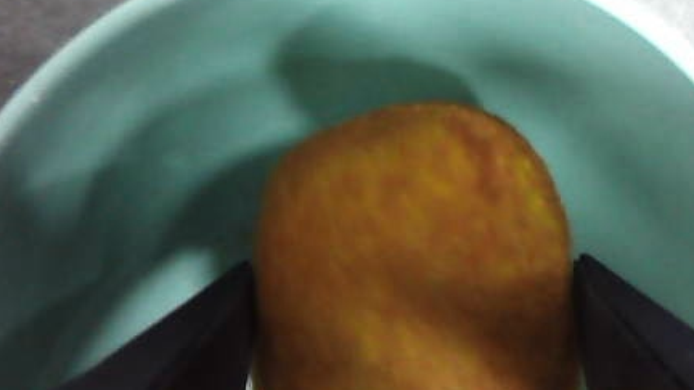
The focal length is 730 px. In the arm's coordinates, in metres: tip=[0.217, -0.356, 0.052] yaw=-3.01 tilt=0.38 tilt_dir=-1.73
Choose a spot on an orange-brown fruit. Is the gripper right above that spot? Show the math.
Orange-brown fruit: pixel (415, 281)
Spot straight below the gripper: (424, 280)
Gap right in the image: about -0.004 m
Gap up in the image: about 0.006 m
Image right, in the arm's axes = (cos(yaw), sin(yaw)) = (cos(-3.01), sin(-3.01)) = (-0.991, -0.131)
Image up, in the arm's axes = (-sin(yaw), cos(yaw)) = (0.131, -0.991)
Move = gap right * image right + gap up * image up = -0.004 * (-0.991, -0.131) + 0.006 * (0.131, -0.991) = (0.005, -0.005) m
Target = tip + move = (0.217, -0.356) + (0.005, -0.005) = (0.222, -0.361) m
Length of the move = sqrt(0.005^2 + (-0.005)^2) = 0.007 m
Lined up (within 0.02 m)? 0.007 < 0.02, so yes
